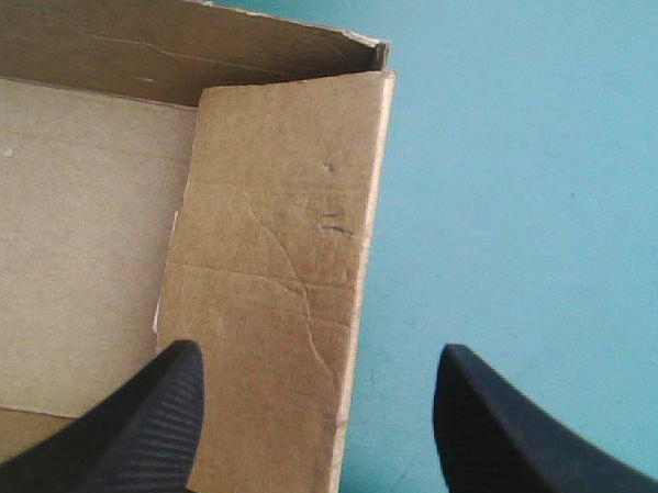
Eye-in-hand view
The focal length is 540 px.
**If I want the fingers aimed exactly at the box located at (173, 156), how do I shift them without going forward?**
left: 7.8cm / up: 1.1cm

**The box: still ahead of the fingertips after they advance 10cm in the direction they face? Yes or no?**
yes

